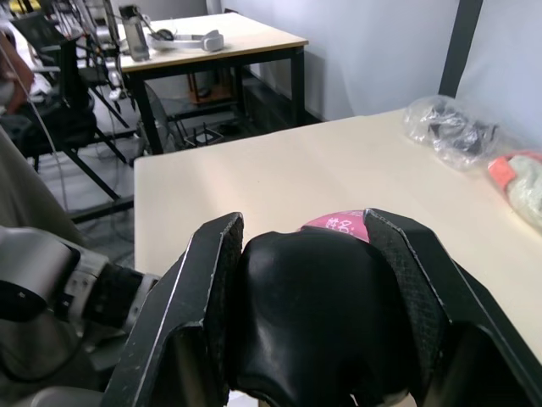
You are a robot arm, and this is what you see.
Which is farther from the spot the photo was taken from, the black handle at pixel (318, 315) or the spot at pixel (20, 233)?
The spot at pixel (20, 233).
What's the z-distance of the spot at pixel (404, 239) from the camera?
Around 7.2 cm.
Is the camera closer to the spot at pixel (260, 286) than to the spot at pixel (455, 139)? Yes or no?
Yes.
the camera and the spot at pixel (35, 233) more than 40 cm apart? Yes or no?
No.
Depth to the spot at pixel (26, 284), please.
Around 28.7 cm.
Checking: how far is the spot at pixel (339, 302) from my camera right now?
Around 6.9 cm.
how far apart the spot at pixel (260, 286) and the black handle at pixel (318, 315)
Around 1.4 cm.
